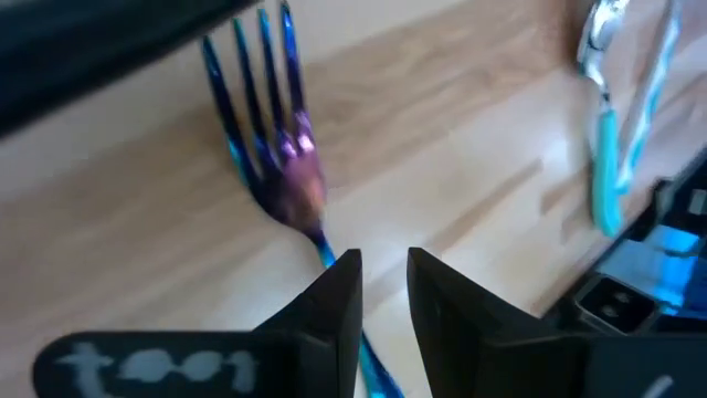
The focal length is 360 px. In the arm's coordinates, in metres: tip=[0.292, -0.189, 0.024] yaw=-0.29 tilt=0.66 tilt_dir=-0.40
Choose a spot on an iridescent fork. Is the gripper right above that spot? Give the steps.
Iridescent fork: at (285, 186)
Going straight down, the gripper lands at: (330, 226)
Gap right in the image ≈ -0.016 m
Gap up in the image ≈ 0.020 m
Image right, in the arm's axes = (cos(yaw), sin(yaw)) = (cos(-0.29), sin(-0.29)) = (0.958, -0.286)
Image up, in the arm's axes = (-sin(yaw), cos(yaw)) = (0.286, 0.958)
Move = gap right × image right + gap up × image up = -0.016 × (0.958, -0.286) + 0.020 × (0.286, 0.958) = (-0.010, 0.024) m
New position = tip + move = (0.292, -0.189) + (-0.010, 0.024) = (0.282, -0.165) m
Length of the move = √((-0.010)² + 0.024²) = 0.026 m
Lined up (within 0.02 m)? 0.026 ≥ 0.02, so no
